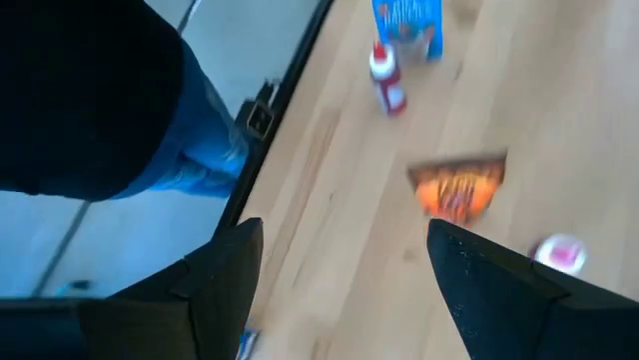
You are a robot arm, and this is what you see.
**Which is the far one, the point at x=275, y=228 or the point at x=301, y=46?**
The point at x=301, y=46 sits farther back.

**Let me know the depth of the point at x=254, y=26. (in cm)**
It's 191.5 cm away.

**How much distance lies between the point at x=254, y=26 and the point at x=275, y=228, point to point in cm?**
Straight line: 178.7 cm.

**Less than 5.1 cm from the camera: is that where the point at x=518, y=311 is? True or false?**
false

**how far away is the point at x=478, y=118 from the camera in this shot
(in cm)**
Roughly 39.1 cm.

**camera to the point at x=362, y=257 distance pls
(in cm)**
Depth: 38.7 cm.

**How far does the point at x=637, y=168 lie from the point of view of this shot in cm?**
I'd say 31.7 cm.

